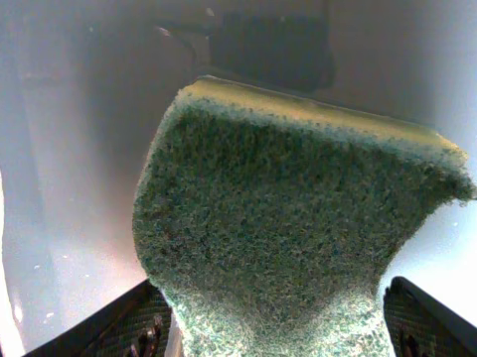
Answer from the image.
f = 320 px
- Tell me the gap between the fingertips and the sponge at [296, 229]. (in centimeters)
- Approx. 3.1 centimeters
